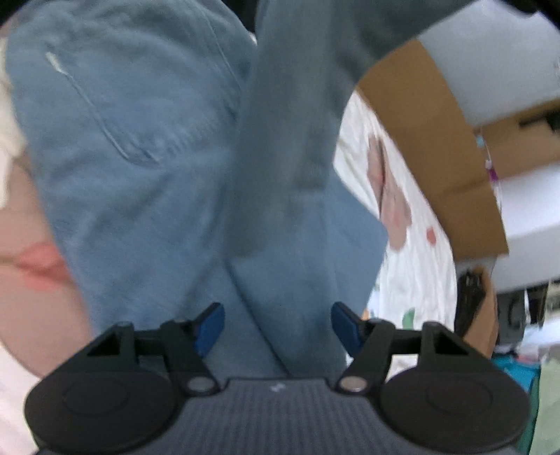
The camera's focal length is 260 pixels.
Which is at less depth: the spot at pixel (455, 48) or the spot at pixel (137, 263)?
spot at pixel (137, 263)
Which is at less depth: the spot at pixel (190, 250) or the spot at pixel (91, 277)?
spot at pixel (91, 277)
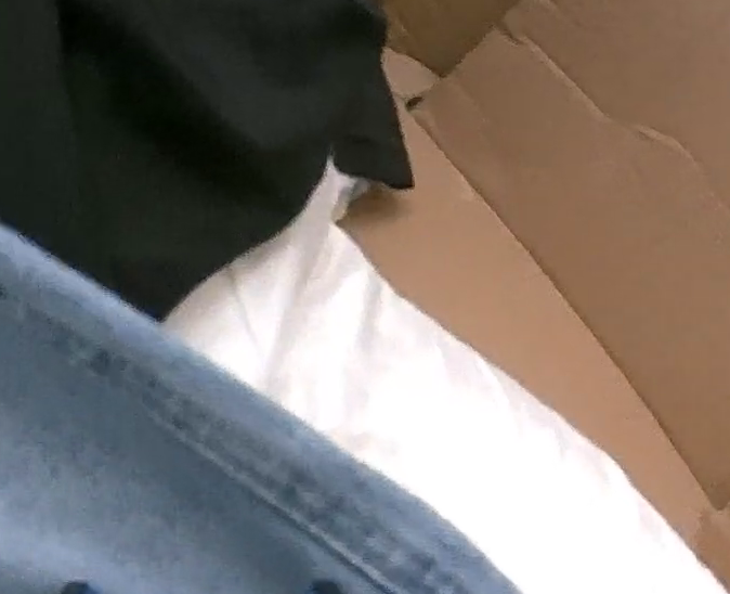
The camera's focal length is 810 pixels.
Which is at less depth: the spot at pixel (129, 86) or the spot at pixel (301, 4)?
spot at pixel (129, 86)
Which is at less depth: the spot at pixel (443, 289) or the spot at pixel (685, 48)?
spot at pixel (443, 289)
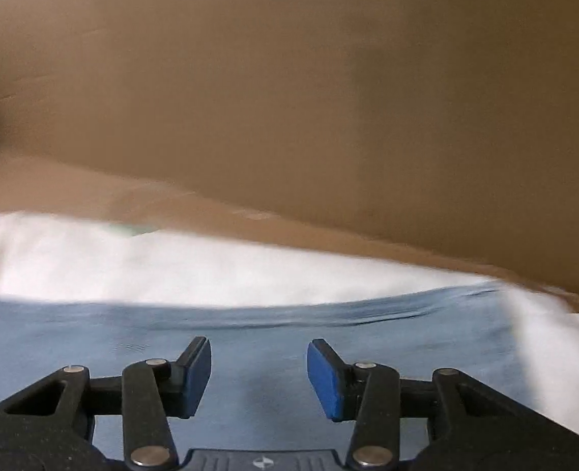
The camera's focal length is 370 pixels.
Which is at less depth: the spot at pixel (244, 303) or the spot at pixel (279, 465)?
spot at pixel (279, 465)
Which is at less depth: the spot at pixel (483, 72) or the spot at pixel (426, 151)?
spot at pixel (483, 72)
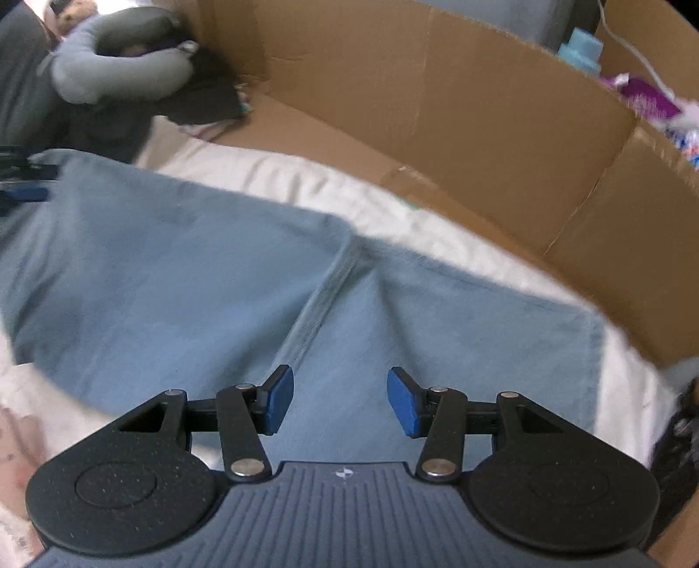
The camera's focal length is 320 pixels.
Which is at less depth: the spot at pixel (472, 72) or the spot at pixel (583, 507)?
spot at pixel (583, 507)
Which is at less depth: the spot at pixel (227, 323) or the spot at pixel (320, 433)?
spot at pixel (320, 433)
